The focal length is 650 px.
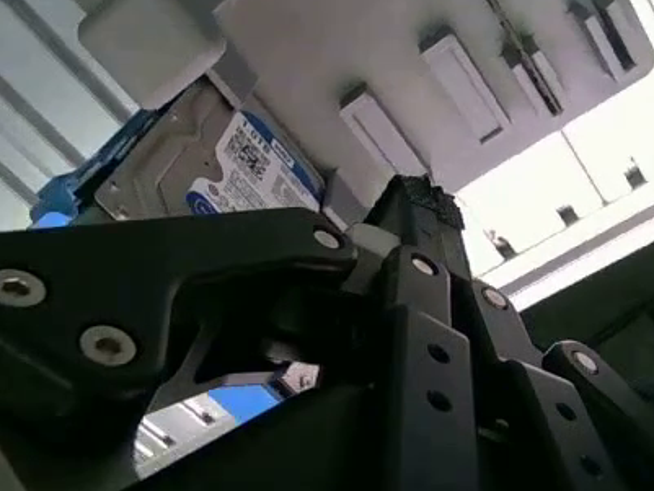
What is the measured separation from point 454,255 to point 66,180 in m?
0.12

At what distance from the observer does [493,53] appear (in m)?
0.30

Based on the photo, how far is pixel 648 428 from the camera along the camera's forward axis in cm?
10.2

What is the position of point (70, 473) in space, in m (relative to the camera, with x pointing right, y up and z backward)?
(-0.027, -0.024, -0.069)

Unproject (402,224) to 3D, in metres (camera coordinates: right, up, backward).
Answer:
(0.017, 0.005, -0.146)

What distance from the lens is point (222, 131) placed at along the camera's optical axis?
0.888 ft

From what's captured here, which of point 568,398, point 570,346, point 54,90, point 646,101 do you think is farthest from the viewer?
point 54,90

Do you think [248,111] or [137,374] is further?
[248,111]

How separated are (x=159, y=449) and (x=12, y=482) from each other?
0.44m

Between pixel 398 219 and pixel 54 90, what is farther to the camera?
pixel 54 90

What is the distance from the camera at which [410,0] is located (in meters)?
0.29

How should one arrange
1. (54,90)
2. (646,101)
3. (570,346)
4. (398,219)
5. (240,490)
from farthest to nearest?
(54,90) > (646,101) > (398,219) > (570,346) > (240,490)

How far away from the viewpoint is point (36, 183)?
36.9 centimetres

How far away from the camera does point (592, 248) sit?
361 millimetres

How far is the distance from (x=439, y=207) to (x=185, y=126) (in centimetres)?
12.4

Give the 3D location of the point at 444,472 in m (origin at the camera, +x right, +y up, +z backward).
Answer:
(0.013, -0.025, -0.070)

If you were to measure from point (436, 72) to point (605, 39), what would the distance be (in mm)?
75

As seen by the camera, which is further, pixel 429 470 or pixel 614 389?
pixel 614 389

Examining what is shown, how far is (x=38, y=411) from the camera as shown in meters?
0.07

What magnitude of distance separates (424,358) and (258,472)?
0.094ft

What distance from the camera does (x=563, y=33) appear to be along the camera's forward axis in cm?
29.2

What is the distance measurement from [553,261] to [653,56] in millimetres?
128

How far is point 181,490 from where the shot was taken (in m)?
0.07
